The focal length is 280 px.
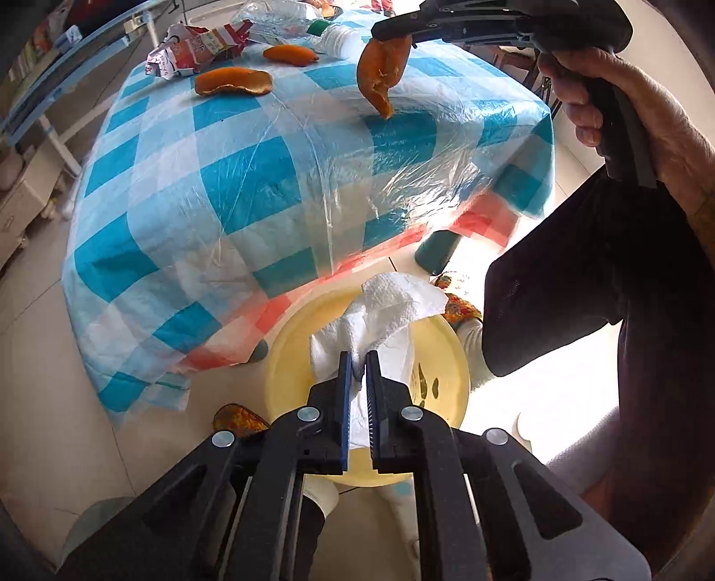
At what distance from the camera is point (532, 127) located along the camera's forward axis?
0.22 m

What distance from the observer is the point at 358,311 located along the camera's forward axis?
0.14 metres

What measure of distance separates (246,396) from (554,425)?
720mm

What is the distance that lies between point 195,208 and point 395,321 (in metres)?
0.13

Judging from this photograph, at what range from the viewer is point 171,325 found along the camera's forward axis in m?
0.21

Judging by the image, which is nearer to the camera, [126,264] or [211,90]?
[126,264]

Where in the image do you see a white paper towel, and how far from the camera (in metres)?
(393,309), 0.138 metres

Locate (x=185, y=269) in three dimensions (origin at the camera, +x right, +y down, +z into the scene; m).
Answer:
(-0.122, -0.015, 0.170)

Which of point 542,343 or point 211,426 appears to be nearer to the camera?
point 542,343

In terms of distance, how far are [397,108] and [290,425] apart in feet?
0.68

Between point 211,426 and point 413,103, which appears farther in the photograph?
point 211,426

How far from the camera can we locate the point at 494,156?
248mm

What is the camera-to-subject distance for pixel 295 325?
0.29m

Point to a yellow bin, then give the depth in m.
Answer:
(286, 358), 0.290 m

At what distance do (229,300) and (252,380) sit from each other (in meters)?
0.33

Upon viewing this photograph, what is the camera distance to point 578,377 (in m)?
0.54

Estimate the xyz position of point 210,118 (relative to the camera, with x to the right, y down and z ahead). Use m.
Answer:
(-0.116, -0.137, 0.165)

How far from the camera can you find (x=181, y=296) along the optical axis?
19.1 centimetres

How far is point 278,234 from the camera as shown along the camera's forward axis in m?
0.20
